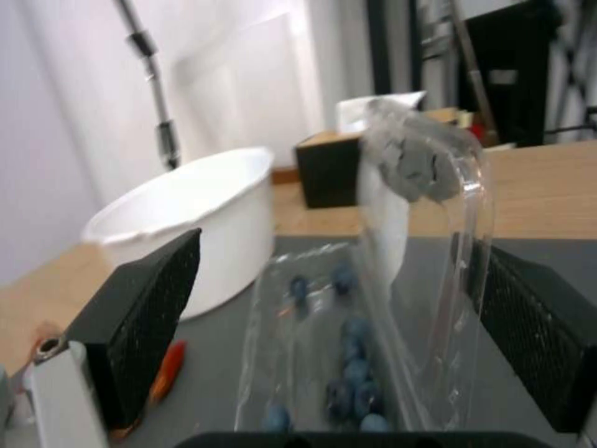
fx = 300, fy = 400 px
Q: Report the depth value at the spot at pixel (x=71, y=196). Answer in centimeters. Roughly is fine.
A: Around 100 centimetres
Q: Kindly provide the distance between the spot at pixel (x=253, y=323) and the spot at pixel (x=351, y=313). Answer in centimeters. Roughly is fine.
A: Around 10 centimetres
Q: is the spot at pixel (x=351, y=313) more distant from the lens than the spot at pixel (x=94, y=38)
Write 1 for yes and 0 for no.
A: 0
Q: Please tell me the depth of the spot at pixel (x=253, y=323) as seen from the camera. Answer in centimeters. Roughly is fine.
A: Around 30 centimetres
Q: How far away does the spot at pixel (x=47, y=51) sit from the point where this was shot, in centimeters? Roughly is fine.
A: Around 93 centimetres
